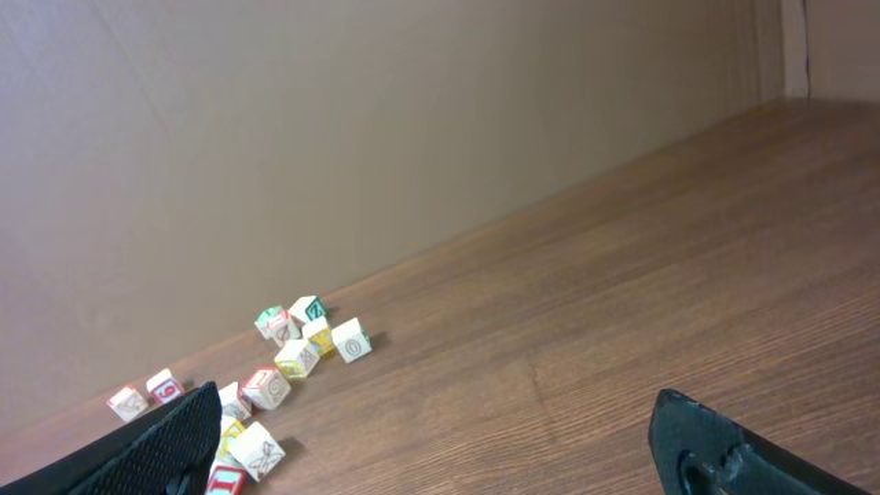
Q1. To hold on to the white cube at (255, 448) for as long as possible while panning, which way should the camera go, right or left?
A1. left

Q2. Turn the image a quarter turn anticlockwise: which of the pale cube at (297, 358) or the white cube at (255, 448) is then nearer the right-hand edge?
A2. the white cube

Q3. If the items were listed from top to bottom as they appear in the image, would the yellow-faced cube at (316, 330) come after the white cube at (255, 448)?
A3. no

